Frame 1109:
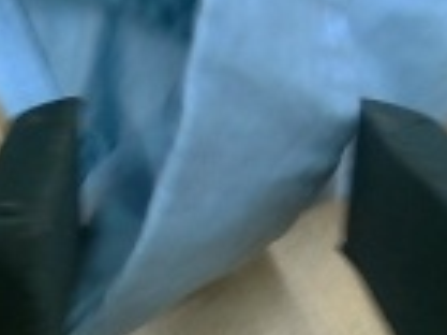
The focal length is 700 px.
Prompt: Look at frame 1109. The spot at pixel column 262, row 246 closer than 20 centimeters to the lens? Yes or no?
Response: Yes

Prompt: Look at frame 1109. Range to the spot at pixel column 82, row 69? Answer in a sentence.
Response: Measured from the camera, the spot at pixel column 82, row 69 is 11.3 centimeters away.

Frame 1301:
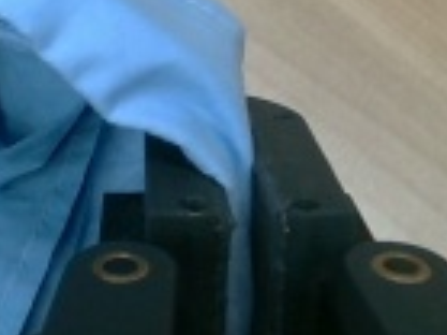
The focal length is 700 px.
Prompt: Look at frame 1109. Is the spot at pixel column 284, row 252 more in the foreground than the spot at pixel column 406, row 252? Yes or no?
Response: No

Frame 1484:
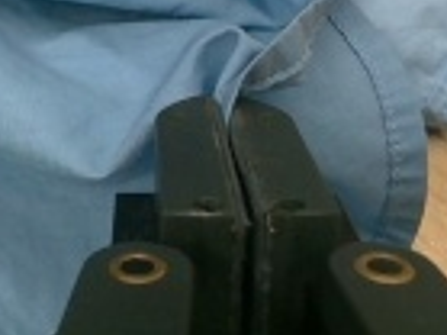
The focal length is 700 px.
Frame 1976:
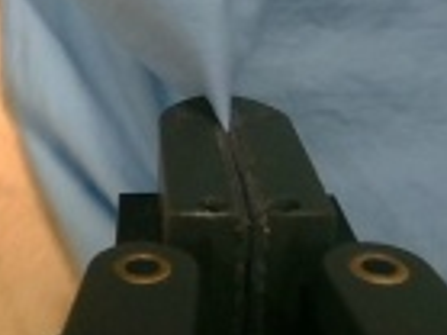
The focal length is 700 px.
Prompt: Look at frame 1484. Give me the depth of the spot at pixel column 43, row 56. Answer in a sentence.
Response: The spot at pixel column 43, row 56 is at a depth of 14.6 centimeters.

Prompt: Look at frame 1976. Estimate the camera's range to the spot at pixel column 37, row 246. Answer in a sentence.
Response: The distance between the lens and the spot at pixel column 37, row 246 is 13.1 centimeters.

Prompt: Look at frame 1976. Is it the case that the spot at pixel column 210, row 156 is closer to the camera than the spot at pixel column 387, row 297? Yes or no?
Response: No

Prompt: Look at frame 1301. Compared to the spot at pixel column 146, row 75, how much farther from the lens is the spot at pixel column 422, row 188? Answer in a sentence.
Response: The additional distance from the camera to the spot at pixel column 422, row 188, beyond the spot at pixel column 146, row 75, is 8.4 centimeters.

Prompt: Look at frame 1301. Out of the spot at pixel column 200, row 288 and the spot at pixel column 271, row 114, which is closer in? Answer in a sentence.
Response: Between the spot at pixel column 200, row 288 and the spot at pixel column 271, row 114, the one more in the foreground is the spot at pixel column 200, row 288.

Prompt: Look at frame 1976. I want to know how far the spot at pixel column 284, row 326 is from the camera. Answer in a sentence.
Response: The spot at pixel column 284, row 326 appears at a camera distance of 8.2 centimeters.

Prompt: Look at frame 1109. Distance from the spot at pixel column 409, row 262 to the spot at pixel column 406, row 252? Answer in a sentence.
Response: The vector from the spot at pixel column 406, row 252 to the spot at pixel column 409, row 262 has a length of 0.1 centimeters.

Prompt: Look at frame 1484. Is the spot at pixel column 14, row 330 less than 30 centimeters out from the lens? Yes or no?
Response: Yes

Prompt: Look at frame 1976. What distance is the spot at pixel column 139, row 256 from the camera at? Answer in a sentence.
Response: From the lens, the spot at pixel column 139, row 256 is about 7.5 centimeters away.

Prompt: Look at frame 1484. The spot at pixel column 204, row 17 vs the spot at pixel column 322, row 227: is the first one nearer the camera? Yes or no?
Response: No

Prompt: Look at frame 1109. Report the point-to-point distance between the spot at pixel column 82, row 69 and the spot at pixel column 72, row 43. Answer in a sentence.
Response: Measured in 3D, the distance from the spot at pixel column 82, row 69 to the spot at pixel column 72, row 43 is 0.6 centimeters.

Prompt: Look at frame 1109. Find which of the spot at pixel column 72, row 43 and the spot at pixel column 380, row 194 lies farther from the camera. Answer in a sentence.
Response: Of the spot at pixel column 72, row 43 and the spot at pixel column 380, row 194, the one farther from the camera is the spot at pixel column 72, row 43.

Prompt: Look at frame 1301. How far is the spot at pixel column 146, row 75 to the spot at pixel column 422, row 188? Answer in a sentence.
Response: A string stretched from the spot at pixel column 146, row 75 to the spot at pixel column 422, row 188 would measure 10.3 centimeters.

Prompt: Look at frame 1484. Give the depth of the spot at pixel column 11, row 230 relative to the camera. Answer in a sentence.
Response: The picture puts the spot at pixel column 11, row 230 at a depth of 14.4 centimeters.

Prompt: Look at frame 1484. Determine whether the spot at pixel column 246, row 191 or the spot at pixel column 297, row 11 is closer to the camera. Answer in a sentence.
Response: Between the spot at pixel column 246, row 191 and the spot at pixel column 297, row 11, the lens is nearest to the spot at pixel column 246, row 191.

